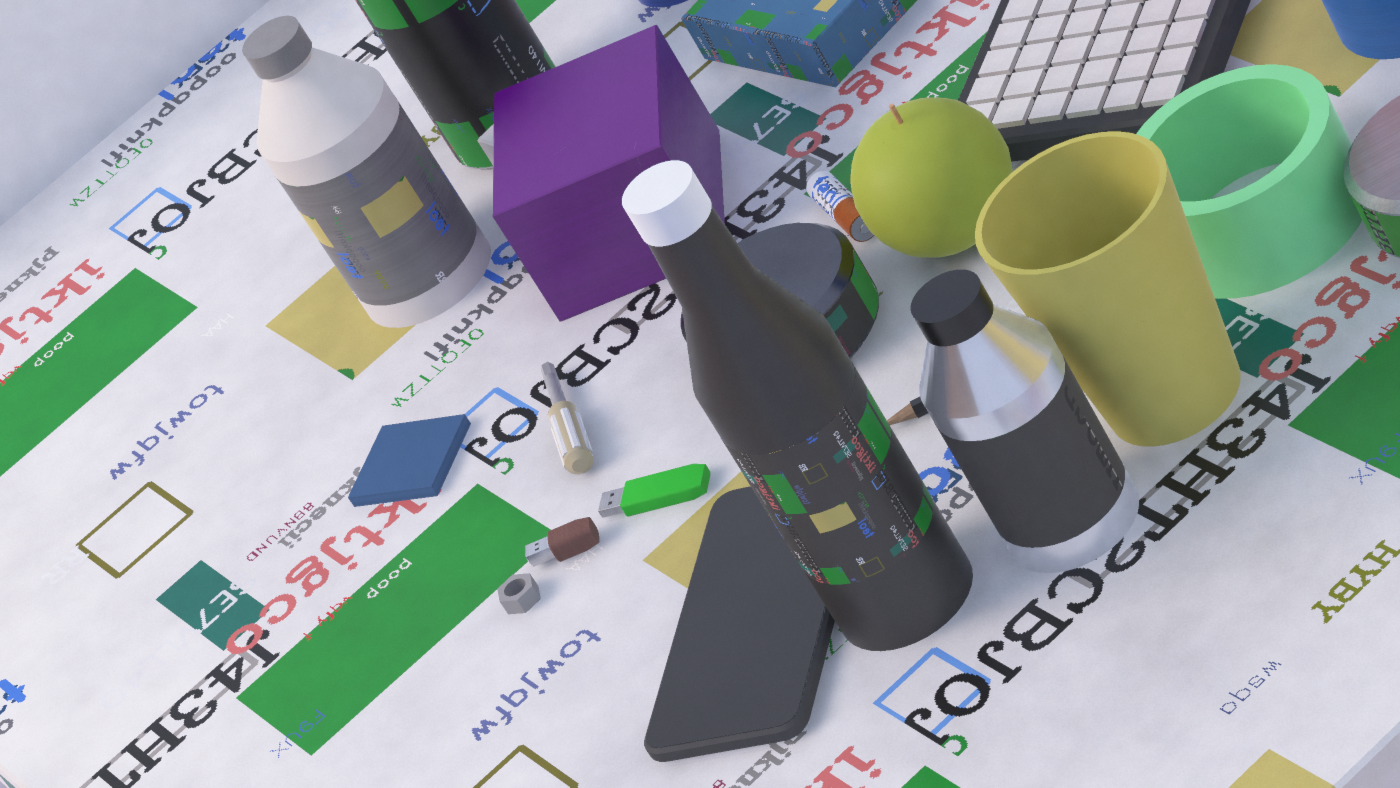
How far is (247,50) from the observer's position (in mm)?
2149

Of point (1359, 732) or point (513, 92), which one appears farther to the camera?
point (513, 92)

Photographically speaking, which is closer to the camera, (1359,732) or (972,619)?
(1359,732)

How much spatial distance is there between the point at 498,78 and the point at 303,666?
1.134 ft

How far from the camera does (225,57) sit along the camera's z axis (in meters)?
2.490

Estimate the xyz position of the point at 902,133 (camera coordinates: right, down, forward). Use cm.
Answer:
(8.9, -11.4, 202.1)

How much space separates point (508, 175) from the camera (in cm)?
213.7

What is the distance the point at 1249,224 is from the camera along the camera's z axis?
6.273 feet

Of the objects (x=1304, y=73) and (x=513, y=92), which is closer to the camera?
(x=1304, y=73)

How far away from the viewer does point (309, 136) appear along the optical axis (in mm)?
2149

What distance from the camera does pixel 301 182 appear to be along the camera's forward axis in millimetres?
2163

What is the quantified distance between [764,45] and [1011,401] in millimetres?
448

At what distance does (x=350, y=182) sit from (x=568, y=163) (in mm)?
110

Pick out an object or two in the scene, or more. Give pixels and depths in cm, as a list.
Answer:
- tile (409,460): 211.9 cm
- cup (1115,283): 182.6 cm

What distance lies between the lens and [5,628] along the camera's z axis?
2.182m

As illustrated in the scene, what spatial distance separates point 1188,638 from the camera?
1799 millimetres

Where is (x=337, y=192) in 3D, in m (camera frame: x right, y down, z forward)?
(-0.170, -0.094, 2.163)

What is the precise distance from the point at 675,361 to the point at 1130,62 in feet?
0.803
